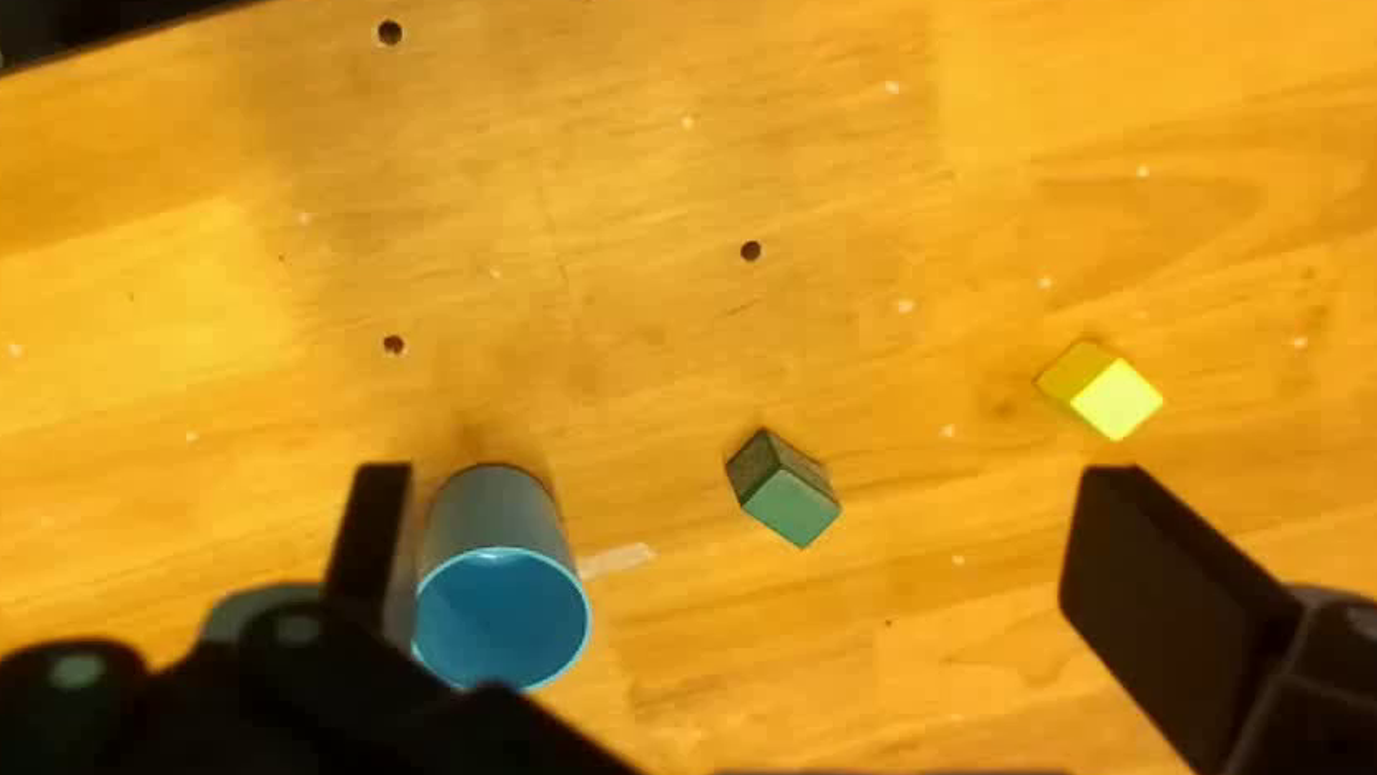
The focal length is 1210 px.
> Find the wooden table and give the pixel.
x=630, y=310
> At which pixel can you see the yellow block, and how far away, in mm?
x=1099, y=388, 536mm
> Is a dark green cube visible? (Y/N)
Y
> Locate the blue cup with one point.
x=492, y=510
